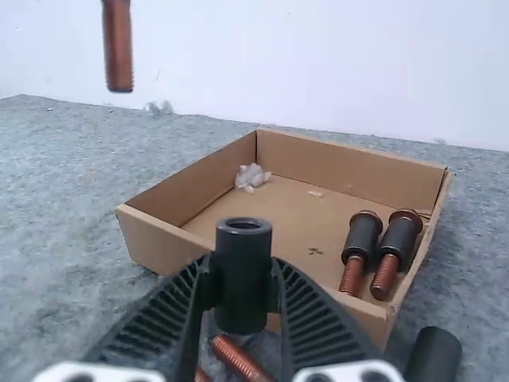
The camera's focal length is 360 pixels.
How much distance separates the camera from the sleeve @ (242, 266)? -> ~11.7 cm
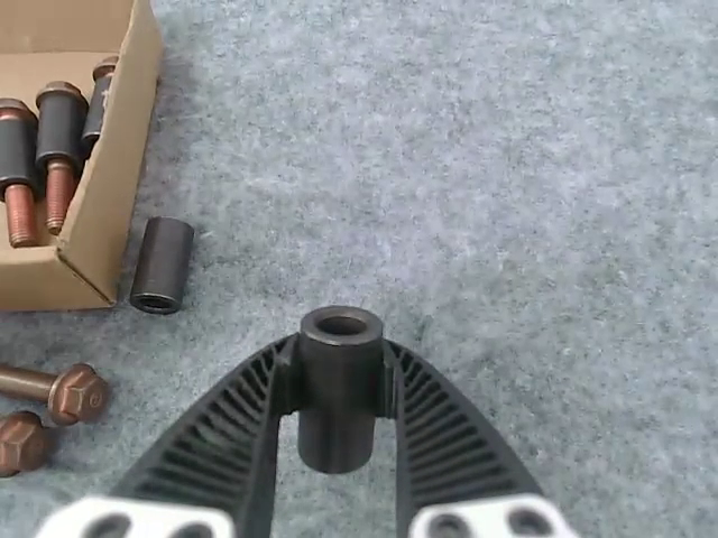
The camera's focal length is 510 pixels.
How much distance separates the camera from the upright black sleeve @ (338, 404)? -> ~12.1 cm
